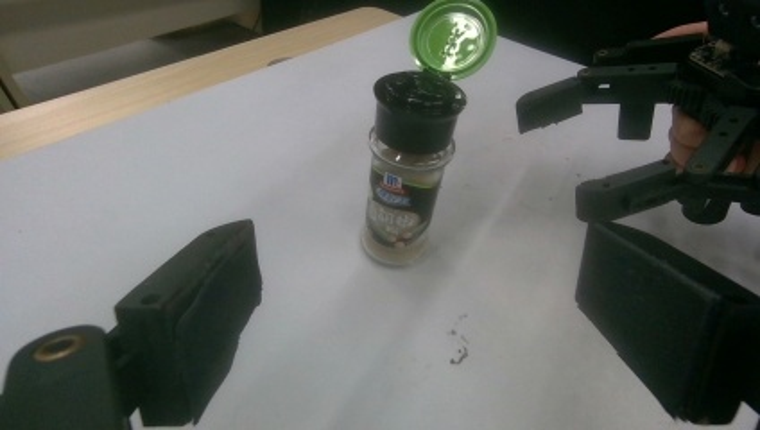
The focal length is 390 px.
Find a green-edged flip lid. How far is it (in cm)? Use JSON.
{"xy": [452, 40], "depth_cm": 18.7}
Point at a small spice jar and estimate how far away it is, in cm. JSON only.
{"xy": [420, 101], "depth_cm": 16.1}
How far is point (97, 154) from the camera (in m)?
0.270
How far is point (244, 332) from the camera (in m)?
0.191
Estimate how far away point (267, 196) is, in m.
0.260
